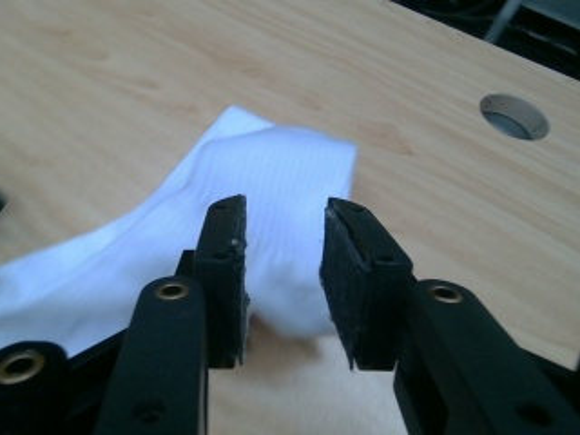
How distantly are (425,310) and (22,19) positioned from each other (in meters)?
0.352

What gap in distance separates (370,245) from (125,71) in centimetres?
24.7

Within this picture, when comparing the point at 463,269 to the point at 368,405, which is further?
the point at 463,269

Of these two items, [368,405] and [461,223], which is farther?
[461,223]

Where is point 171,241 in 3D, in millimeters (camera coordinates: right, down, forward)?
(-56, 12, 183)

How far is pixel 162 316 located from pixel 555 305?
0.710 ft

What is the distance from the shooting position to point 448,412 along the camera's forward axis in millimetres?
60

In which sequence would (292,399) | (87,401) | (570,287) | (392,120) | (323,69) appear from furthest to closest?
(323,69)
(392,120)
(570,287)
(292,399)
(87,401)

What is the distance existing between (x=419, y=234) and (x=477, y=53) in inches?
8.23

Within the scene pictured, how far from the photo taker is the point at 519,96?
316 mm

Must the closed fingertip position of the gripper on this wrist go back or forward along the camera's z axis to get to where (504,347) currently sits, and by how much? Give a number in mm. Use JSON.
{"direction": "back", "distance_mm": 52}

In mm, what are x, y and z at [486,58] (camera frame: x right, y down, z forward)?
(162, -132, 341)

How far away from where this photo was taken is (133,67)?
0.875 ft

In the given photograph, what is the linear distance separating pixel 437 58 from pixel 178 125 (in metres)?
0.221

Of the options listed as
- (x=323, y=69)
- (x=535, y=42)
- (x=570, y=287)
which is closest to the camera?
(x=570, y=287)

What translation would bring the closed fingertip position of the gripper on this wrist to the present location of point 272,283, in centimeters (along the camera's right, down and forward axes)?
(-0.6, 2.1, 5.0)

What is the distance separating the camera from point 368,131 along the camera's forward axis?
0.267m

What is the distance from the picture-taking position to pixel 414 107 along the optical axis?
288 mm

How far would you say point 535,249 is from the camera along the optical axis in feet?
0.758

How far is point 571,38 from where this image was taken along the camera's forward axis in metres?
1.668

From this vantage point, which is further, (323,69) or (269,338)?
(323,69)

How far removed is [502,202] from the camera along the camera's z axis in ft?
0.814

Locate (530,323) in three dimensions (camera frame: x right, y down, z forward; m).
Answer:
(0.116, 0.052, 0.203)

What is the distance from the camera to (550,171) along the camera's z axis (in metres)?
0.272

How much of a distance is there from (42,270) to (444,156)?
241mm

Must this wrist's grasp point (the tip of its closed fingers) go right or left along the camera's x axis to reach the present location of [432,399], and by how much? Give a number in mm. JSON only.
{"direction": "right", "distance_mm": 26}

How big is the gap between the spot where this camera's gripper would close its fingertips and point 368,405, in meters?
0.096
